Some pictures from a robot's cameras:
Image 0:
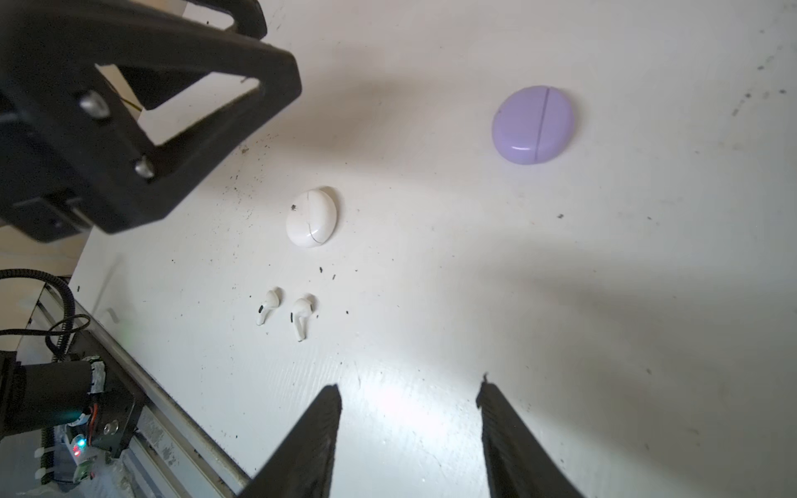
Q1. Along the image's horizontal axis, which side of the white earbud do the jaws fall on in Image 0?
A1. right

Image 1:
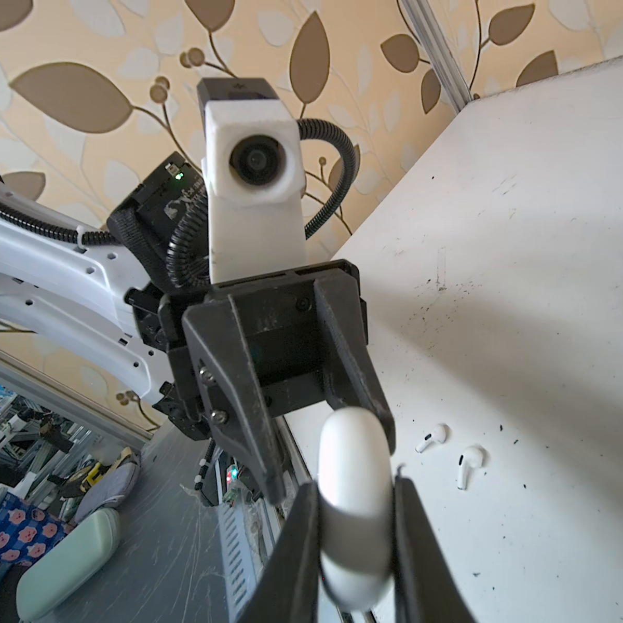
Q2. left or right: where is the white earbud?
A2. right

